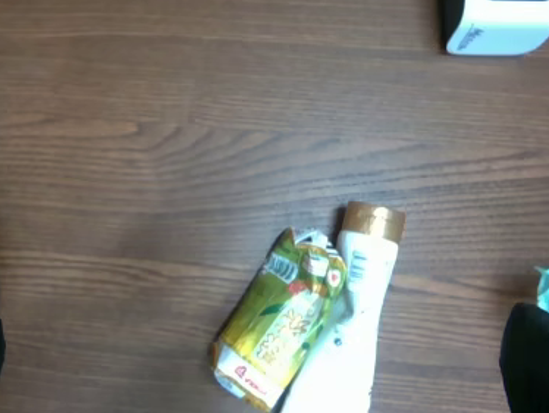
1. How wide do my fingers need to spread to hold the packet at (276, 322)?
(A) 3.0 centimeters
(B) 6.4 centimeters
B
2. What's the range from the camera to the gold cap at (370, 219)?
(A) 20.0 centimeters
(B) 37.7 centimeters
B
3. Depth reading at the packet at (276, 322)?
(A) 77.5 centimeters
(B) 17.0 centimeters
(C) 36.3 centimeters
C
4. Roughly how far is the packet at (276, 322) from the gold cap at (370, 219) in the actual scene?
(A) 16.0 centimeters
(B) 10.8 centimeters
B
